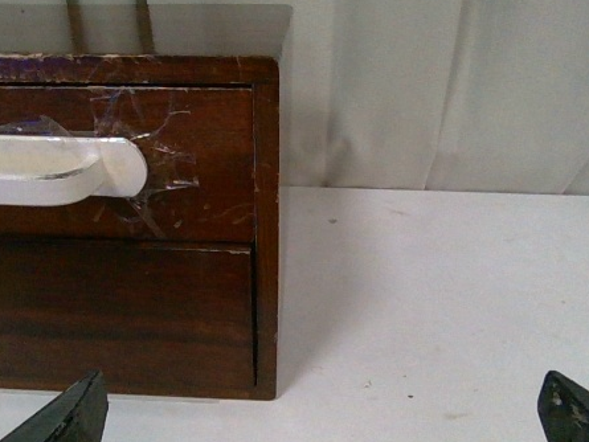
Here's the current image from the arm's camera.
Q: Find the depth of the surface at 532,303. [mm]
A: 461
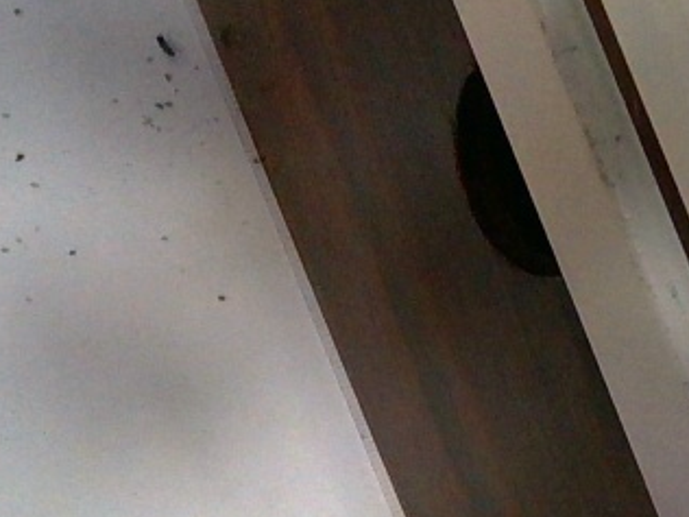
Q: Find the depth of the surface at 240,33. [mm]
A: 254
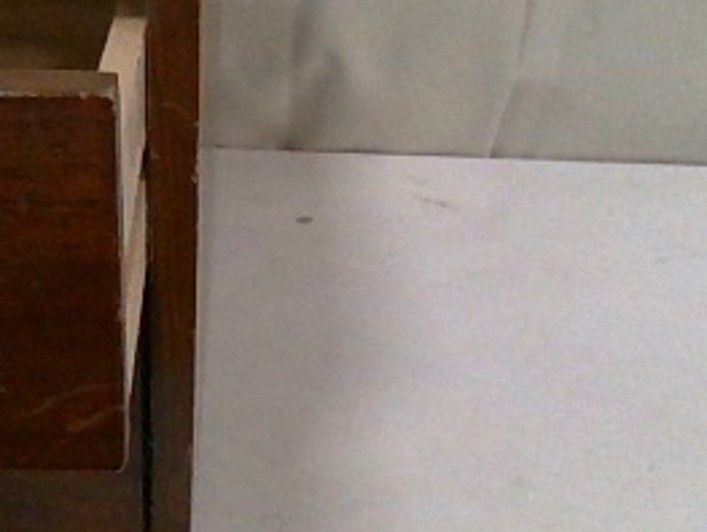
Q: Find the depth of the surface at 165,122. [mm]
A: 260
